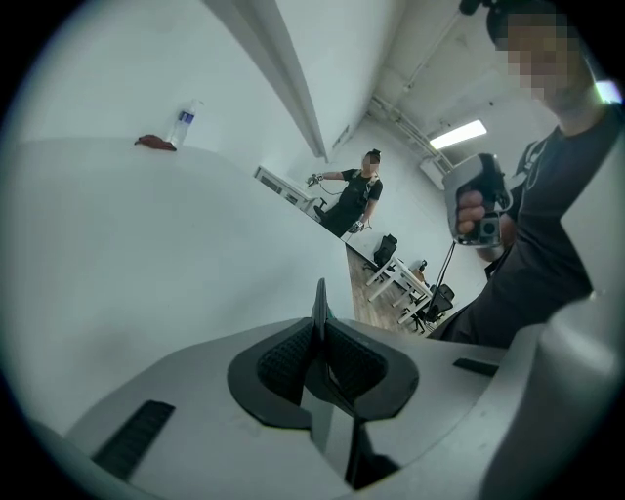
1. Give the depth of pixel 403,240 relative to the camera.
3.12 m
2. Which lies at a shorter distance from the camera: pixel 296,274 or pixel 354,137?
pixel 296,274
3. Does the camera see pixel 361,288 at a greater distance than pixel 388,244? Answer yes or no.
no
4. Pixel 314,235 is it farther from camera than pixel 197,288? Answer yes or no.
yes
5. What is the true 3D distance from pixel 403,240 to pixel 296,274?
3.53 m
